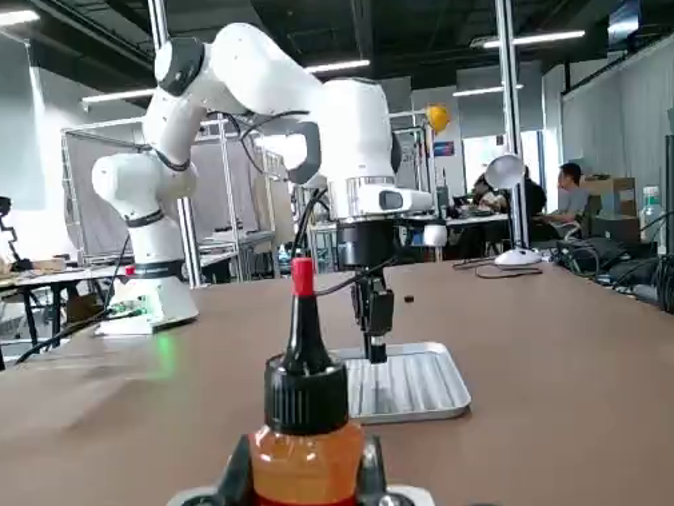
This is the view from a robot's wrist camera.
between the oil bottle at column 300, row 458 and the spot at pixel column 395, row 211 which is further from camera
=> The spot at pixel column 395, row 211 is more distant.
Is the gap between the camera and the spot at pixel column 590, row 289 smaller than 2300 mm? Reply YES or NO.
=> YES.
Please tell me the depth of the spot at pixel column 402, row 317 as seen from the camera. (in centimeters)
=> That's 104.1 cm.
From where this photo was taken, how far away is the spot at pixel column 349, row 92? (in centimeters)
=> Approximately 60.9 cm.
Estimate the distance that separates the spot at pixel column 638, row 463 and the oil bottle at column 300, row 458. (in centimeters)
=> I get 41.2 cm.
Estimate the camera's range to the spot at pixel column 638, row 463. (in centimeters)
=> Somewhere near 41.7 cm.
